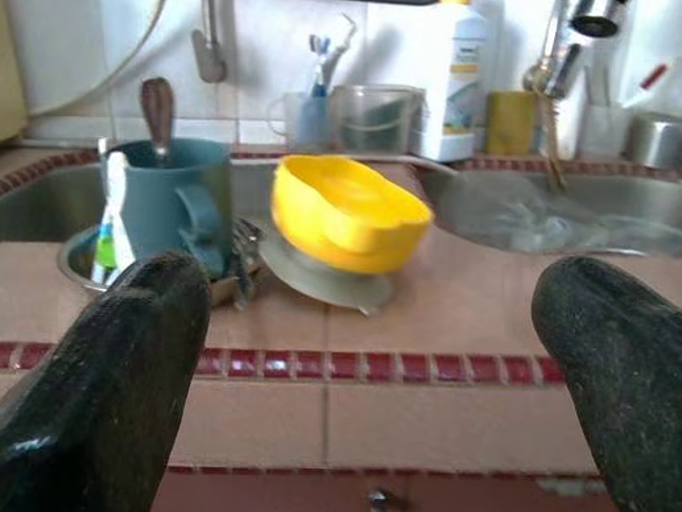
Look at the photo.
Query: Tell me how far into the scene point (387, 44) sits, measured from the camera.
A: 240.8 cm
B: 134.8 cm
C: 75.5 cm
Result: C
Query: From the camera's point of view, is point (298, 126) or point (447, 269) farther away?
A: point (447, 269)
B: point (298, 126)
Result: B
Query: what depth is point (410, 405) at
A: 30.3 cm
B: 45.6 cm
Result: A
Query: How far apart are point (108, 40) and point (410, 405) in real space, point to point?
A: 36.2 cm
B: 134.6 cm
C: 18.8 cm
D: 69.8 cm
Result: D
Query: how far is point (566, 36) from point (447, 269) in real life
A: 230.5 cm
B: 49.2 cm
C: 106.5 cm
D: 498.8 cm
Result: B
